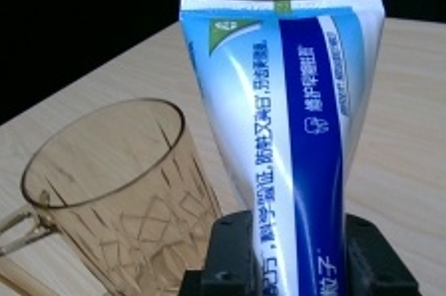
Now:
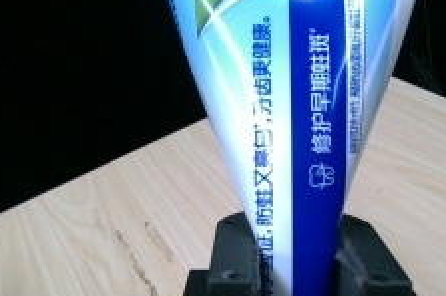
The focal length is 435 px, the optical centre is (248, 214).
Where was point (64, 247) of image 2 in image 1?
out of view
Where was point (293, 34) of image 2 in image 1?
moved
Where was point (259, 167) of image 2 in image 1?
moved
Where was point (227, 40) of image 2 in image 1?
moved
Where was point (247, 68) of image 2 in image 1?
moved
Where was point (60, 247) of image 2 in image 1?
out of view
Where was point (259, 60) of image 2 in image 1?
moved
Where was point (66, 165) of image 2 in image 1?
out of view
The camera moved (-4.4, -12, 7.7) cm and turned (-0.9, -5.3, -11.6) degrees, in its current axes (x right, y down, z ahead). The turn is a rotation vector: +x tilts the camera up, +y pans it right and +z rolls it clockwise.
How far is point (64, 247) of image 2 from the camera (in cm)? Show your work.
Same point in image 1: out of view, so can't triangulate
Depth ~ 36.6 cm
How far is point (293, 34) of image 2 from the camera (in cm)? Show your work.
Same point in image 1: it moved, so can't triangulate
Depth ~ 7.4 cm
